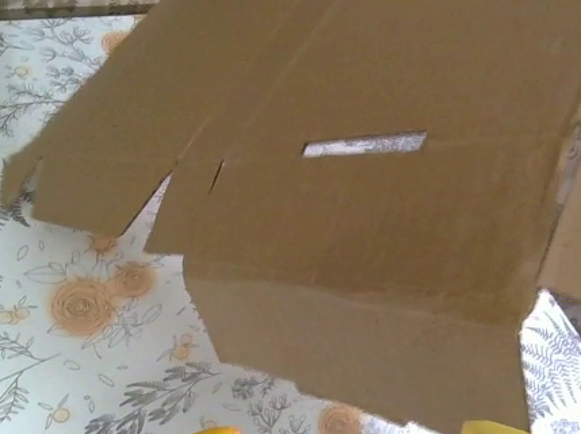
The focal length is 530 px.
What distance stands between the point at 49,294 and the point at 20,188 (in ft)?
0.279

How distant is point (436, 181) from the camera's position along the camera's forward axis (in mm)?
158

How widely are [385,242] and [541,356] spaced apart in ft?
1.607

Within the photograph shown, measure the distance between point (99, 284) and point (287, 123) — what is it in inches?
9.84

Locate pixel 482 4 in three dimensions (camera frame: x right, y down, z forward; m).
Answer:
(0.070, -0.077, 0.191)

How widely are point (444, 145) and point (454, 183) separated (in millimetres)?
16

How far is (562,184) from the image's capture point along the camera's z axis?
0.133m

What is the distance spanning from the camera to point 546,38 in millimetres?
162

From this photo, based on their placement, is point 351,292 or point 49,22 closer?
point 351,292

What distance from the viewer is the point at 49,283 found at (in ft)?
1.295

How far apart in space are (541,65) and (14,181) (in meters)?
0.380

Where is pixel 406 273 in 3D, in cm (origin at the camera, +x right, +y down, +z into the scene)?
(3.3, 1.6, 14.8)

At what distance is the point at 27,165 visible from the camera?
0.411 m

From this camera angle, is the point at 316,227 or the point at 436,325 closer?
the point at 436,325

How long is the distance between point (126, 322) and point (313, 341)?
254mm

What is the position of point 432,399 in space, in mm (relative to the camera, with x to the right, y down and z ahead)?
(46, 59, 162)

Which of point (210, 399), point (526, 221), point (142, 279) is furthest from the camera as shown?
point (142, 279)

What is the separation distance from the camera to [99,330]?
1.283ft

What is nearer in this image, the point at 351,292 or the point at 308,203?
the point at 351,292

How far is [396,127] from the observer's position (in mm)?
182

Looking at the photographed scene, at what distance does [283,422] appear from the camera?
406 millimetres

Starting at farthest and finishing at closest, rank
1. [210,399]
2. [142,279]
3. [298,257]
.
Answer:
[142,279] → [210,399] → [298,257]

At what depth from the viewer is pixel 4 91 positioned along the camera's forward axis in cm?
46.2
